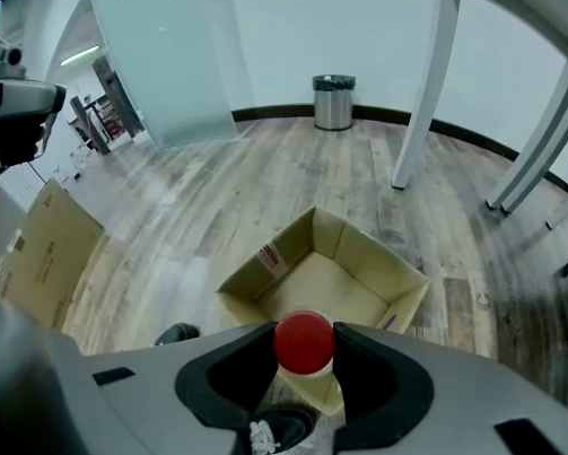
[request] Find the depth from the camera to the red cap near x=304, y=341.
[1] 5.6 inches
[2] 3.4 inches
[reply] 2
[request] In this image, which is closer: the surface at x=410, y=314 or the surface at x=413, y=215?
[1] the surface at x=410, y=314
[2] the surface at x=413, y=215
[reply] 1
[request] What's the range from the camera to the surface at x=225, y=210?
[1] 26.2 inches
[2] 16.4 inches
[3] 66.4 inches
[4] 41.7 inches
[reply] 1
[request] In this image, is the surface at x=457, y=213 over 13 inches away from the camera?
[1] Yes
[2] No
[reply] 1
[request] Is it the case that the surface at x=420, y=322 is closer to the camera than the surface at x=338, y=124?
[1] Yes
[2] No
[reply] 1
